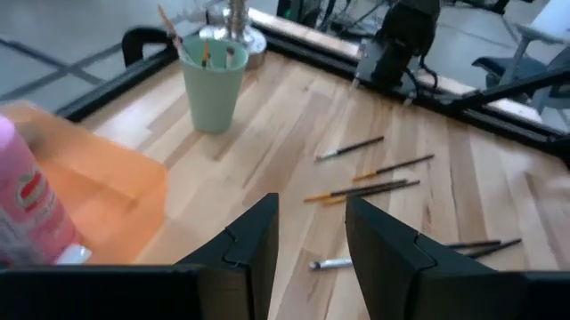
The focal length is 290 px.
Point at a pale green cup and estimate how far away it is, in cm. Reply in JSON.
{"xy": [212, 81], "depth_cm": 33.8}
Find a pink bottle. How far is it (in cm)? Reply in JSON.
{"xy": [38, 231], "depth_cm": 21.0}
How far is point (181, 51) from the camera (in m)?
0.323
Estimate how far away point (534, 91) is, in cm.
50.3
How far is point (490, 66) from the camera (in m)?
1.753
